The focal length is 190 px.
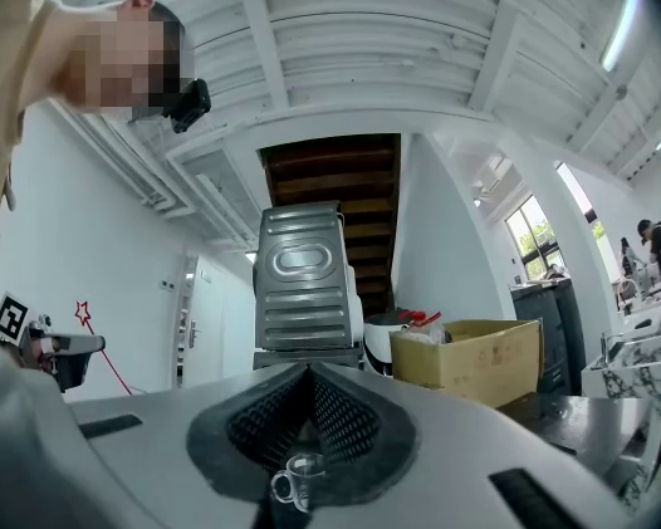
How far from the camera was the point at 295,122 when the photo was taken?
4.087 ft

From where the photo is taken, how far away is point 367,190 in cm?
186.2

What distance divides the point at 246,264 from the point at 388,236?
3.199 metres

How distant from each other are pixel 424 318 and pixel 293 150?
1.747 meters

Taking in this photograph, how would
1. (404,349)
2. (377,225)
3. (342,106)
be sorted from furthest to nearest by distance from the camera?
(377,225), (342,106), (404,349)

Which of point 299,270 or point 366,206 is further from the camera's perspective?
point 366,206

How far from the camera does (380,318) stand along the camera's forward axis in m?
1.550

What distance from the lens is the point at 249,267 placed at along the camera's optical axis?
4143mm

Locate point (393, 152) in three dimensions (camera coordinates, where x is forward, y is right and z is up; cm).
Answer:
(161.9, 60.5, 104.2)

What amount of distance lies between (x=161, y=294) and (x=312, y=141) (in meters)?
2.336

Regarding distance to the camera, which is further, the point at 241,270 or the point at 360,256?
the point at 241,270

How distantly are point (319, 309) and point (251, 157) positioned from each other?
1450 mm

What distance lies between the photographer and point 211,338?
2.398 metres

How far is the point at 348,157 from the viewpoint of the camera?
1.641 metres

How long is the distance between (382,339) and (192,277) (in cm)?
238.9

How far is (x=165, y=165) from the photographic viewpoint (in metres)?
1.297

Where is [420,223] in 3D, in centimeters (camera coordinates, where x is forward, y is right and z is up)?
(169.5, 83.9, 38.7)

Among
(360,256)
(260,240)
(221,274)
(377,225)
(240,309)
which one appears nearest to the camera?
(260,240)

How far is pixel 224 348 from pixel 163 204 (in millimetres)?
2370

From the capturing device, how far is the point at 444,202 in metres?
1.293

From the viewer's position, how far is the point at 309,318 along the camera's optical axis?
88.8cm

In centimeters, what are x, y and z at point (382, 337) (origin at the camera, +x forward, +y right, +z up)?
(140.9, 41.1, -56.2)

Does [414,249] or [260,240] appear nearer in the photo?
[260,240]
